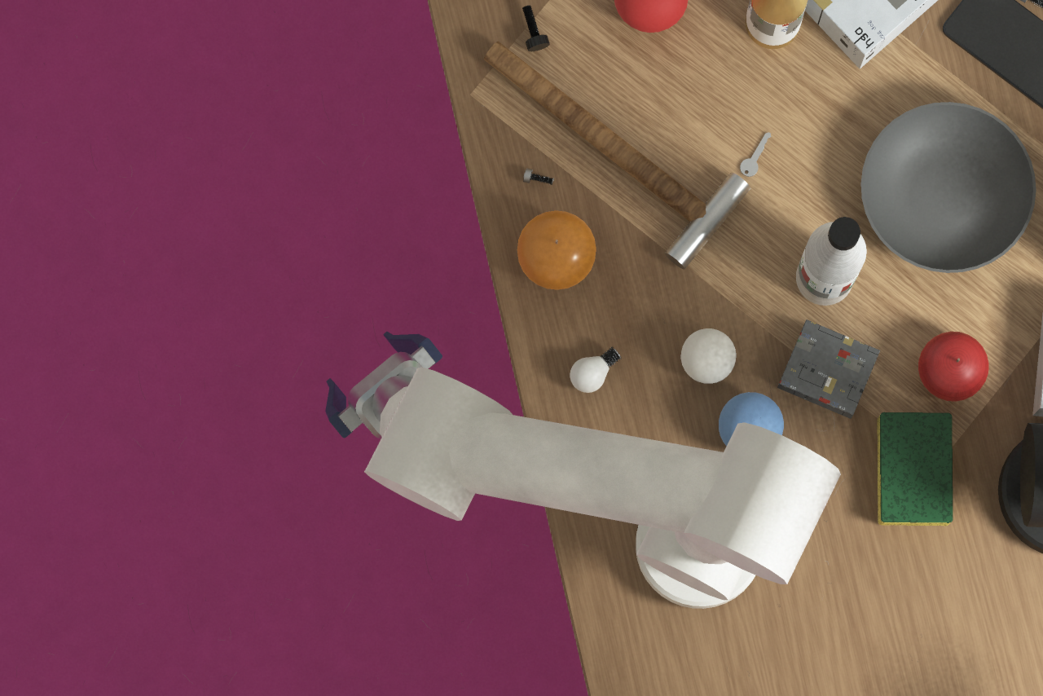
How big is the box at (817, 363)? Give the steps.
True size ≈ 8.2 cm
Opposite edges: (792, 353), (865, 384)
Size in the image = √((865 - 792)² + (384 - 353)²) = 79 px
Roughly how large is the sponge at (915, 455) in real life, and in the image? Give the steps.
True size ≈ 11.5 cm
Opposite edges: (915, 412), (915, 525)
Size in the image = 525 - 412 = 113 px
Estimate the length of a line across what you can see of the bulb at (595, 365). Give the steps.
True size ≈ 5.8 cm
Opposite edges: (575, 387), (613, 348)
Size in the image = √((613 - 575)² + (387 - 348)²) = 54 px
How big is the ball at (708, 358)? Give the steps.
True size ≈ 5.6 cm
Opposite edges: (708, 328), (708, 383)
Size in the image = 383 - 328 = 55 px
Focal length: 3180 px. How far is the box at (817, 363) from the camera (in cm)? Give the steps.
Distance from the camera = focal length · true size / size in the image = 3180 · 8.2 / 79 = 330.1 cm
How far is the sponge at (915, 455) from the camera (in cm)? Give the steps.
Distance from the camera = focal length · true size / size in the image = 3180 · 11.5 / 113 = 323.6 cm
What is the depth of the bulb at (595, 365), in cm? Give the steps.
Distance from the camera = focal length · true size / size in the image = 3180 · 5.8 / 54 = 341.6 cm
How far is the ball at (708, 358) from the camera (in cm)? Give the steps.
Distance from the camera = focal length · true size / size in the image = 3180 · 5.6 / 55 = 323.8 cm
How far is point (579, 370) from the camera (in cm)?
325.9
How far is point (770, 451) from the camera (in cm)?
273.3
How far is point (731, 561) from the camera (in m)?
2.800
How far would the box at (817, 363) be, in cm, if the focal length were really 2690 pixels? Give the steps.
Distance from the camera = focal length · true size / size in the image = 2690 · 8.2 / 79 = 279.2 cm
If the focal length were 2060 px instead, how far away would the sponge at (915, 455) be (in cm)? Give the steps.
Distance from the camera = focal length · true size / size in the image = 2060 · 11.5 / 113 = 209.6 cm
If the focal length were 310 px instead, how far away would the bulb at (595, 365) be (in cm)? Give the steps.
Distance from the camera = focal length · true size / size in the image = 310 · 5.8 / 54 = 33.3 cm
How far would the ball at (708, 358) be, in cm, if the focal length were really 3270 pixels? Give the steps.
Distance from the camera = focal length · true size / size in the image = 3270 · 5.6 / 55 = 332.9 cm
